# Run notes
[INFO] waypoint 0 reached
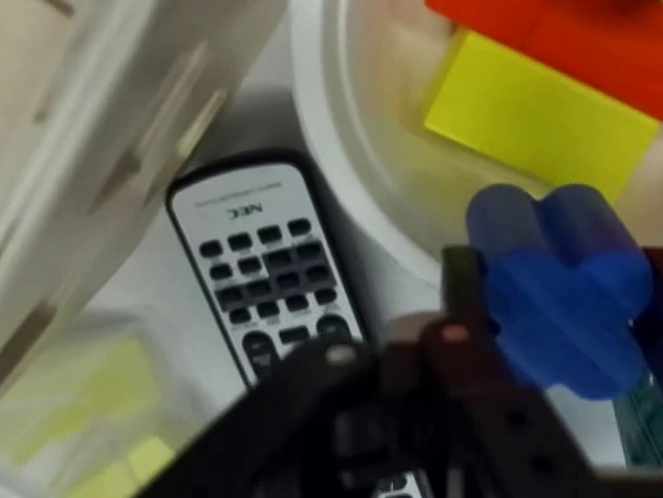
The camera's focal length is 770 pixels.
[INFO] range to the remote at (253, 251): 25.5 cm
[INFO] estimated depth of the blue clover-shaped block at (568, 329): 15.3 cm
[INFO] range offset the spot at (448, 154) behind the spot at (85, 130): 10.7 cm
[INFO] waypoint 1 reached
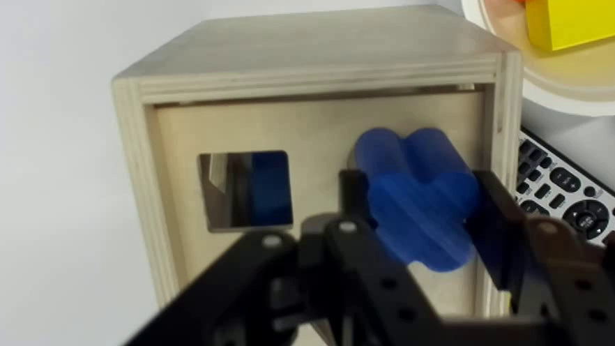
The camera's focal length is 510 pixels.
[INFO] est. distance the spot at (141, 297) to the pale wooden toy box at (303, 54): 27.1 cm
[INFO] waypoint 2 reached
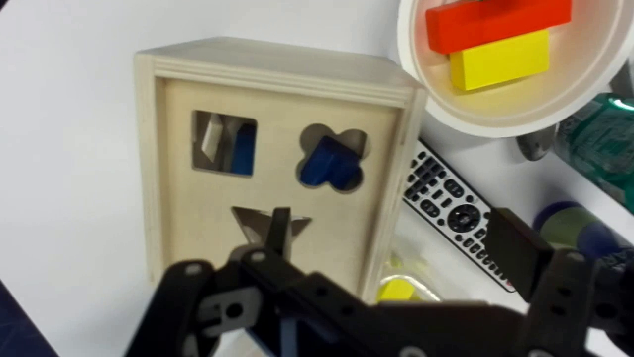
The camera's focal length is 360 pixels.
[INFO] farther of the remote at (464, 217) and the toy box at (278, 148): the remote
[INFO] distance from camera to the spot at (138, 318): 42.5 cm
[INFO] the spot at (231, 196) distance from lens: 20.6 cm
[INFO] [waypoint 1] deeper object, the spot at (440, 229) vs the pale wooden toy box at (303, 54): the pale wooden toy box at (303, 54)
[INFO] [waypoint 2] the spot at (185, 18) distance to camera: 29.0 cm
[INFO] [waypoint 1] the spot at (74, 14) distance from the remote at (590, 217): 34.1 cm
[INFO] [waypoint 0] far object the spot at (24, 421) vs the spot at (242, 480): the spot at (24, 421)
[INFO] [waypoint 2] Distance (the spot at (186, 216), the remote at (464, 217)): 24.1 cm
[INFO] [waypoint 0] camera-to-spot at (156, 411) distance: 30.6 cm
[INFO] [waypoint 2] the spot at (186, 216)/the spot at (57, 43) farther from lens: the spot at (57, 43)
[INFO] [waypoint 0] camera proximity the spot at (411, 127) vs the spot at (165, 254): the spot at (411, 127)
